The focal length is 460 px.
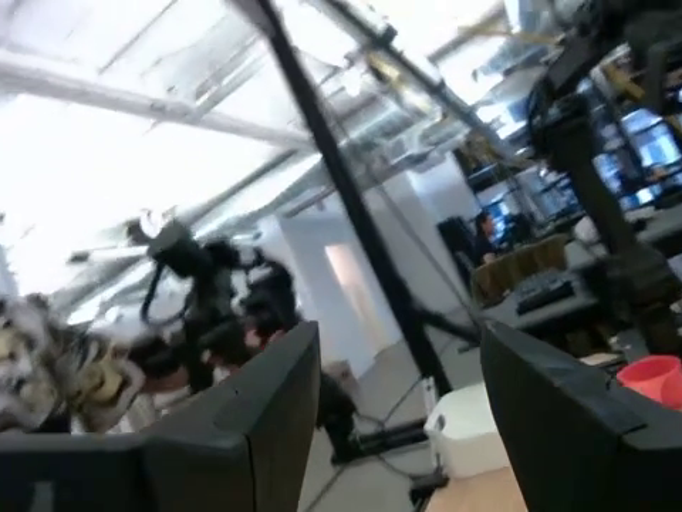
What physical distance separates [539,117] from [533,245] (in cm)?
121.8

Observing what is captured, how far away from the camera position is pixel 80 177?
3.757 m

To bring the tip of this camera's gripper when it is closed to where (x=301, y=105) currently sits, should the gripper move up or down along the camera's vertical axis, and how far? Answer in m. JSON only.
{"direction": "up", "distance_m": 0.289}

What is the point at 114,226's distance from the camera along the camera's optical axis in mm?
4485

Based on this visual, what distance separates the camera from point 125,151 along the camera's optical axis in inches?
148.95

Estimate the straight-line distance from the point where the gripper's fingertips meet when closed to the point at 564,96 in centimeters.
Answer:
64.2

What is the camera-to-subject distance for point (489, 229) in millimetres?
4766

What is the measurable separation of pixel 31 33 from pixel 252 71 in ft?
4.892

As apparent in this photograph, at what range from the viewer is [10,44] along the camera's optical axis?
253.1 cm

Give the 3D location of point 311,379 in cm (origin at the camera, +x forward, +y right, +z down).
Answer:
(9.6, -0.6, 2.6)

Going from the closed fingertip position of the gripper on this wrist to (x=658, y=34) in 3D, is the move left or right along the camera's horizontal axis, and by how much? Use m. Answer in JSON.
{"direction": "right", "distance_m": 0.265}

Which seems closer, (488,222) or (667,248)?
(667,248)

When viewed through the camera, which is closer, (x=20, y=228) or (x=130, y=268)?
(x=20, y=228)

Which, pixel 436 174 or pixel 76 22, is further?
pixel 436 174

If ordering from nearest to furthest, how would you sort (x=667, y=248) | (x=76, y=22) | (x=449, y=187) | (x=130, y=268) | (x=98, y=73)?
1. (x=667, y=248)
2. (x=76, y=22)
3. (x=98, y=73)
4. (x=130, y=268)
5. (x=449, y=187)

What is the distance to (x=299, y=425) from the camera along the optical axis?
8.7cm

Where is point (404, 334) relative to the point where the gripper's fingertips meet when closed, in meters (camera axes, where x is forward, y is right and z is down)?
(0.718, 0.099, 0.123)

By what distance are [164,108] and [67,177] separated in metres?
1.022

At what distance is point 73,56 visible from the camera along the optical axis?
279.2 centimetres

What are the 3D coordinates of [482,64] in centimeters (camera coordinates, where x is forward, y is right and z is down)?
(424.9, 132.7, -178.6)

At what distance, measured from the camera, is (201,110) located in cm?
368.0

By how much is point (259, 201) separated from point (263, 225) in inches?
23.10

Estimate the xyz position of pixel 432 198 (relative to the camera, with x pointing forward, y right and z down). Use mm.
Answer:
(5178, 1042, -649)

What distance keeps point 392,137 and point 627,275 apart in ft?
15.638

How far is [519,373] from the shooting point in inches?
3.45

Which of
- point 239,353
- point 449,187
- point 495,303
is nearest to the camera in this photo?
point 239,353

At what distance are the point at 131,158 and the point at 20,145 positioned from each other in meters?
0.836
